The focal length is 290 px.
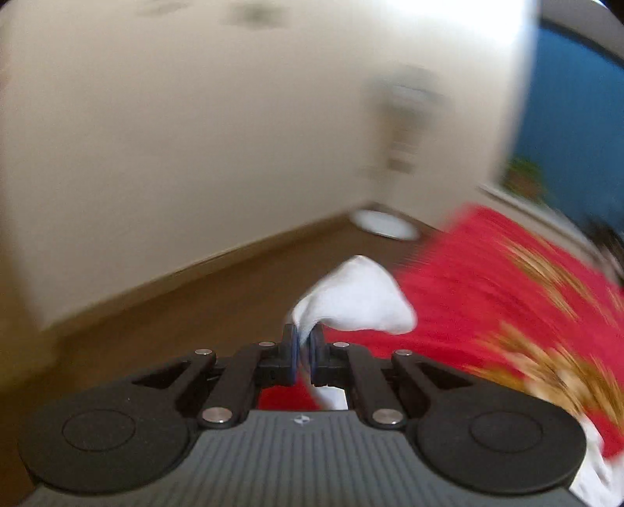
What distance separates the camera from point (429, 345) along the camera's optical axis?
0.334 m

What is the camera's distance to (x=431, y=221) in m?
1.895

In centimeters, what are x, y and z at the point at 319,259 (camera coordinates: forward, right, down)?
(137.6, 7.2, -0.4)

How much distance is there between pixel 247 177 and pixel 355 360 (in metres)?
1.176

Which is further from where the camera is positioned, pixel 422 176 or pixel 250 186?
pixel 422 176

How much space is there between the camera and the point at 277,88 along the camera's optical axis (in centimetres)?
104.1

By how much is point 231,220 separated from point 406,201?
1285mm

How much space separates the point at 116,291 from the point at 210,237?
444 mm

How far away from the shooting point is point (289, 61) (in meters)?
1.001

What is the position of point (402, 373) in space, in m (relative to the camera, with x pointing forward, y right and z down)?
(0.081, 0.030, 0.034)

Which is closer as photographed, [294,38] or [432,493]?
[432,493]

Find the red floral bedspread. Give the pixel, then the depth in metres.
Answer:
(487, 280), 0.526 metres

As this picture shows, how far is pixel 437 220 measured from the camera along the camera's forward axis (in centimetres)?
186.7

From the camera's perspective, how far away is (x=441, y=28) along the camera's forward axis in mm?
1308

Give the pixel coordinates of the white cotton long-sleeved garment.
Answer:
(356, 300)

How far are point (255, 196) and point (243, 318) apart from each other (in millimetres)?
555

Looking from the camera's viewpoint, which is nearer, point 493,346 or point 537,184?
point 493,346

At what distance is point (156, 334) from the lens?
0.835 metres

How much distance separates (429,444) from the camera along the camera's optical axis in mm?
48
